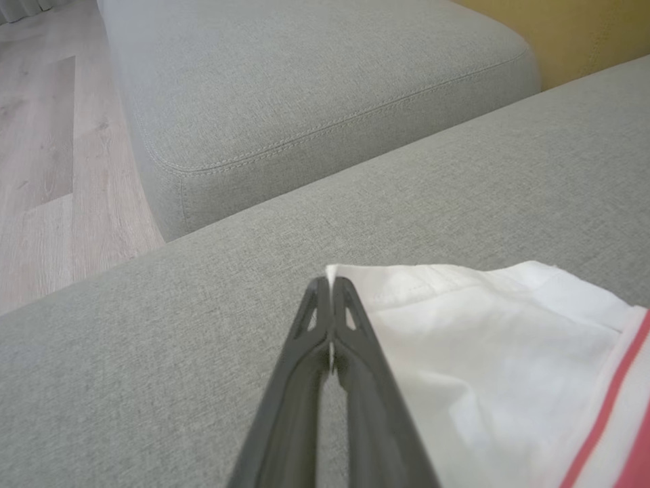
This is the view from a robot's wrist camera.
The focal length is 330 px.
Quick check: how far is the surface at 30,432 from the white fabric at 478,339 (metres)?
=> 0.215 metres
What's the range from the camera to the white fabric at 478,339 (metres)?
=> 0.137 metres
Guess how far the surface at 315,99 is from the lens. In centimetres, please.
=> 37.7 centimetres
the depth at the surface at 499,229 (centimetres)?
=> 19.1 centimetres
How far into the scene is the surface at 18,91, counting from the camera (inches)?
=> 56.0 inches
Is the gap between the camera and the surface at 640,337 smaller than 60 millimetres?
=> Nope
